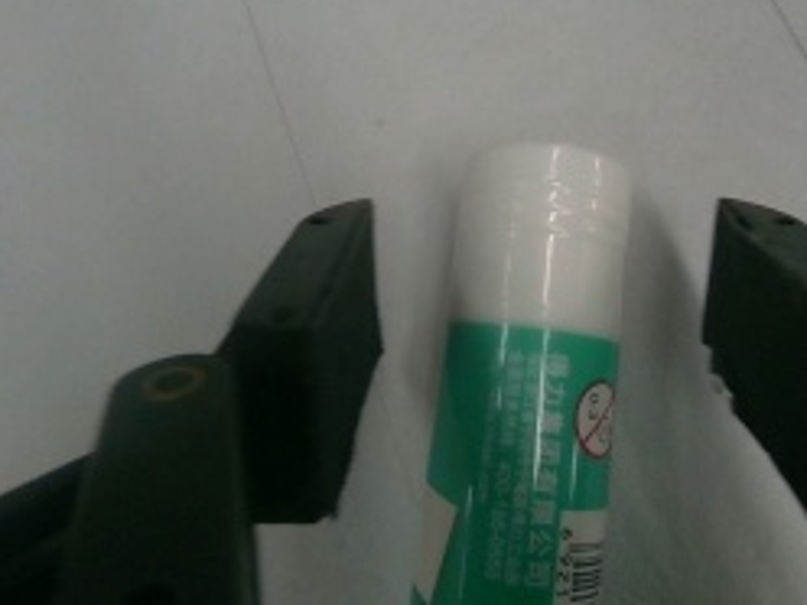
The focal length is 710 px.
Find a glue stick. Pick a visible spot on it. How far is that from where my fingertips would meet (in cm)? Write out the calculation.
Where the fingertips would meet: at (536, 255), depth ≈ 11.2 cm
Glue stick: at (525, 385), depth ≈ 8.9 cm
Forward = object depth − fingertip depth = 8.9 − 11.2 = -2.3 cm
Right of the fingertips ≈ -0.3 cm
Down from the fingertips ≈ 1.5 cm
Distance = √(forward² + right² + down²) = √((-2.3)² + (-0.3)² + 1.5²) = 2.8 cm
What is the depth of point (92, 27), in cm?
13.4
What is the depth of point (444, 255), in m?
0.120
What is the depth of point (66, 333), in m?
0.119
